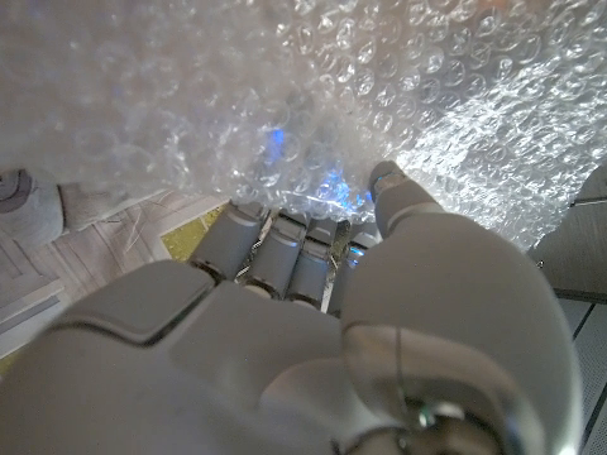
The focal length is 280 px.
estimated depth of the point at <10, 310> (cm): 41.5
sensor-to-point at <28, 303> distance (cm): 42.4
direct distance the point at <120, 231>–the point at <143, 204> (cm): 5.4
estimated depth of the point at <120, 231> (cm): 47.2
camera-to-point at <29, 194> distance (cm): 42.6
